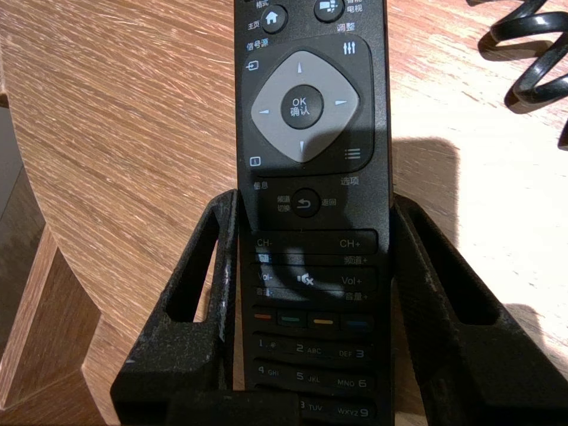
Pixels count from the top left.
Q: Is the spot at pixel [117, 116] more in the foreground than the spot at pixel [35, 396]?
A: Yes.
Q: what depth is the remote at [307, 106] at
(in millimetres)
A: ~87 mm.
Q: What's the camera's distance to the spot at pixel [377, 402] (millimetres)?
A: ~87 mm.
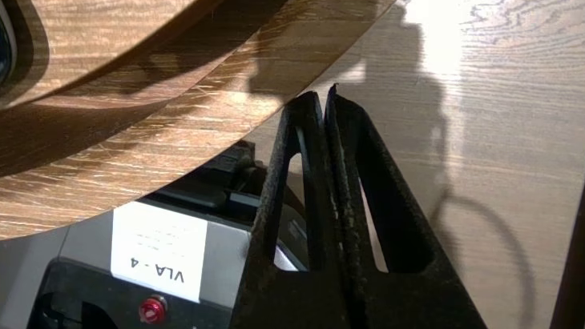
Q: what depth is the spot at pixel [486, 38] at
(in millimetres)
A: ~584 mm.
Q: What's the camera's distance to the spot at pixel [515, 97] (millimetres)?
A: ~595 mm.
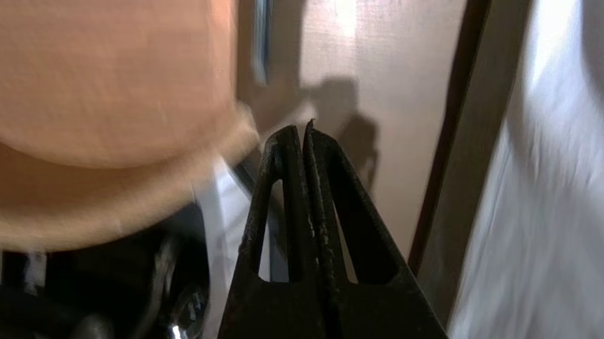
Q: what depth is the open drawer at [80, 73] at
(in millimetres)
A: ~319 mm.
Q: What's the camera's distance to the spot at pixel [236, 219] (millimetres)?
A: ~621 mm.
